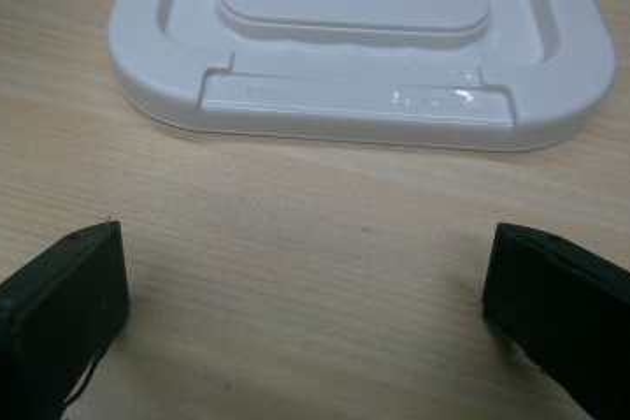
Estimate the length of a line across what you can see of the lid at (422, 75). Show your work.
Physical size: about 15.6 cm
Endpoints: (116, 75), (613, 75)
Apparent size = 613 - 116 = 497 px
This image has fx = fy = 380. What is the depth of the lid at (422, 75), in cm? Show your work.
Depth = focal length * physical size / apparent size = 380 * 15.6 / 497 = 11.9 cm
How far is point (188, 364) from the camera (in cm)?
9.1
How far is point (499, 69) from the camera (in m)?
0.12
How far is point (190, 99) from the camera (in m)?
0.11
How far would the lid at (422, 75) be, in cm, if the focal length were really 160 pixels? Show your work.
Depth = focal length * physical size / apparent size = 160 * 15.6 / 497 = 5.0 cm
